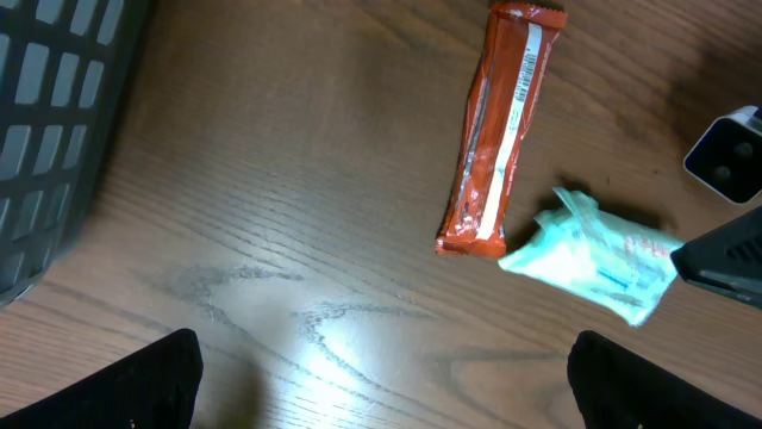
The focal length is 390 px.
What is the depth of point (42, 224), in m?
0.215
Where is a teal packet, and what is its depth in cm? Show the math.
Pixel: (593, 254)
Edge pixels: (541, 230), (665, 291)
Apparent span = √((665 − 541)² + (291 − 230)²) = 138 px
Real span ≈ 10.1 cm
Distance = focal length × real span ÷ apparent span = 390 × 10.1 ÷ 138 = 28.5 cm
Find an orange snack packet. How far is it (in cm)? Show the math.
Pixel: (525, 25)
Edge pixels: (464, 122), (523, 137)
Apparent span = √((523 − 464)² + (137 − 122)²) = 61 px
Real span ≈ 4.1 cm
Distance = focal length × real span ÷ apparent span = 390 × 4.1 ÷ 61 = 26.2 cm
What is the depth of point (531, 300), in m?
0.308
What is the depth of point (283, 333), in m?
0.300
